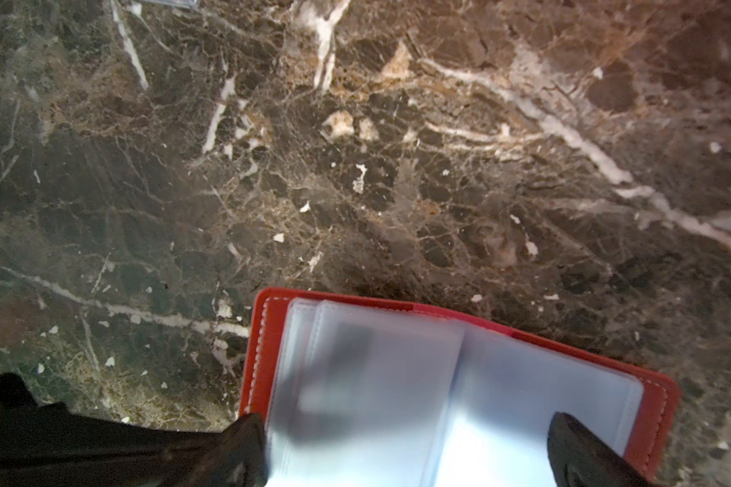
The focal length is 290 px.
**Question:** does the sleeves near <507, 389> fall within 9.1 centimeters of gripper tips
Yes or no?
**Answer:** Yes.

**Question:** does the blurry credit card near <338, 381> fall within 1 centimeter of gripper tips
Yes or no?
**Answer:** No.

